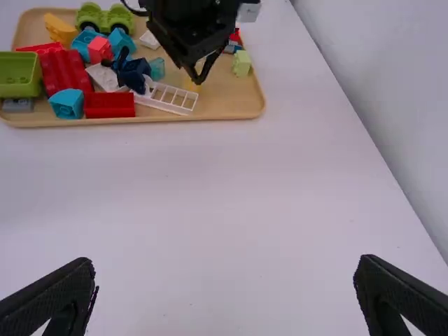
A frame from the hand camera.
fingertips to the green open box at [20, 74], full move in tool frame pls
Left: 278mm; up: 30mm; forward: 315mm.

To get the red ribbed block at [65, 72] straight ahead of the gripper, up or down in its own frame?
Up.

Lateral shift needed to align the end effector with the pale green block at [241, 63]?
Right: 26mm.

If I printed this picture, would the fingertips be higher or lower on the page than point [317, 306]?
Higher.

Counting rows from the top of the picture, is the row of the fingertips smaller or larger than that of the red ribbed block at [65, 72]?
Larger.

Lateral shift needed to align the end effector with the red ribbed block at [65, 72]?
Left: 226mm.

